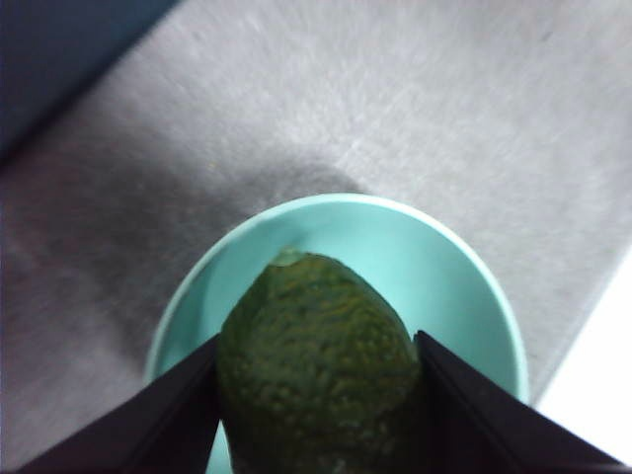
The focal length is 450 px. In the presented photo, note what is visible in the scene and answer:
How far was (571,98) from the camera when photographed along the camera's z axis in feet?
0.795

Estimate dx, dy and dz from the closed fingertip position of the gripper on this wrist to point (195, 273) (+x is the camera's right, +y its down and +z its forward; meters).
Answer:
(-0.041, -0.019, 0.017)

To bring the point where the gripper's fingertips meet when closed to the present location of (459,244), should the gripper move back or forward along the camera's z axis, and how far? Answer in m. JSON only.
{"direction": "forward", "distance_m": 0.030}

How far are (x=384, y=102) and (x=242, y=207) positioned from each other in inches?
3.37

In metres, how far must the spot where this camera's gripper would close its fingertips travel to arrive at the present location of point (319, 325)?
0.034

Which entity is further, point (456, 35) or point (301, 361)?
point (456, 35)

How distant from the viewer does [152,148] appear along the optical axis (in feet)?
0.615

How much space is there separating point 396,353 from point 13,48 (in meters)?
0.191

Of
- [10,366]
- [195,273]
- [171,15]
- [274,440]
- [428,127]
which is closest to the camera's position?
[274,440]

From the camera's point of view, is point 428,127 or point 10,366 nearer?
point 10,366

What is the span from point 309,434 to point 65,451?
40 mm

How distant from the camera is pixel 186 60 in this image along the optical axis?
0.640ft

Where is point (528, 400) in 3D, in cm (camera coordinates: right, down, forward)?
(9.9, 7.8, 21.7)

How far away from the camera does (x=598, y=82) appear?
0.248m

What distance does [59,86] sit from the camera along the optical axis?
181 mm

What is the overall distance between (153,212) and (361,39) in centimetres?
12.6

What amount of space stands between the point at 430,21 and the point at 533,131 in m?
0.078

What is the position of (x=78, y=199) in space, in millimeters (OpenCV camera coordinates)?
(-97, -15, 179)

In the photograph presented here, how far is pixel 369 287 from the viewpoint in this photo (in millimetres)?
110

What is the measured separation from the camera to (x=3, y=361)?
6.57 inches

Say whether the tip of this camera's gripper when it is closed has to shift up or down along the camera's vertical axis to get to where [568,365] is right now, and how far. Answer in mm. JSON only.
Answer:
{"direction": "down", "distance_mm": 34}

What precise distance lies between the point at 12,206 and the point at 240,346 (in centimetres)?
13.2

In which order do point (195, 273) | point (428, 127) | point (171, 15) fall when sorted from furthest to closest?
point (428, 127) → point (171, 15) → point (195, 273)

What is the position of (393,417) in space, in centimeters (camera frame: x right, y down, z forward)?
(1.4, 3.5, 8.7)

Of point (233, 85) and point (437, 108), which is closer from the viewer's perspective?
point (233, 85)

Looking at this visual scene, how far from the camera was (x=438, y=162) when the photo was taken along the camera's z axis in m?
0.219

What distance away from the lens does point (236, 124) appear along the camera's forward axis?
19.7 cm
